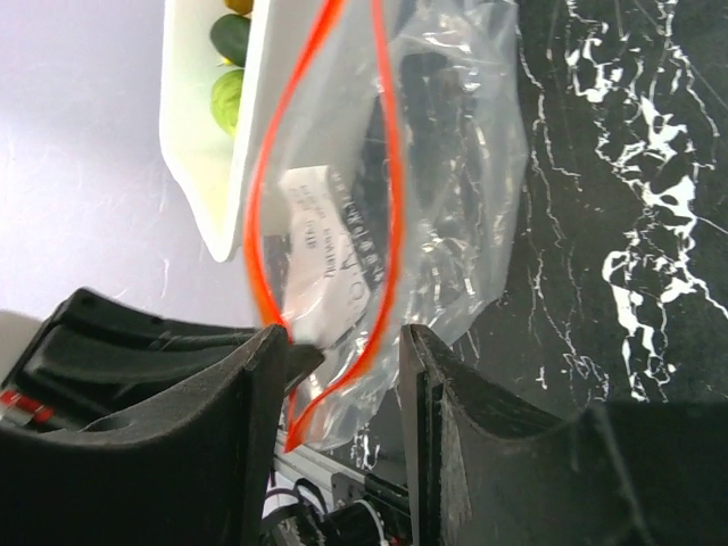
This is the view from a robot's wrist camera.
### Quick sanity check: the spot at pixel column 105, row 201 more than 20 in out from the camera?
yes

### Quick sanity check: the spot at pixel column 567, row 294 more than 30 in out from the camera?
no

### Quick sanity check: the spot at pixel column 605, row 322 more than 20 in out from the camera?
no

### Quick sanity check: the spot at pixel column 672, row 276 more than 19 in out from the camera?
no

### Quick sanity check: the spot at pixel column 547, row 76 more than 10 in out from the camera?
yes

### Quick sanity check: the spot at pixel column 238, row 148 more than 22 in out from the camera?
no

